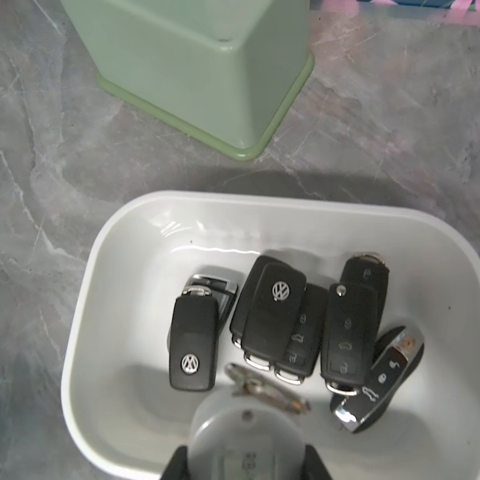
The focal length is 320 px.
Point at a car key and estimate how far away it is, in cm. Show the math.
Location: (280, 284)
Edge pixels: (249, 309), (294, 323)
Apparent size = √((294 - 249)² + (323 - 309)²) = 47 px
Actual size ≈ 3.3 cm
Distance from the camera = focal length · actual size / apparent size = 320 · 3.3 / 47 = 22.5 cm
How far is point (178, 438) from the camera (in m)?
0.232
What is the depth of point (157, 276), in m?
0.270
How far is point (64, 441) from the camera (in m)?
0.252
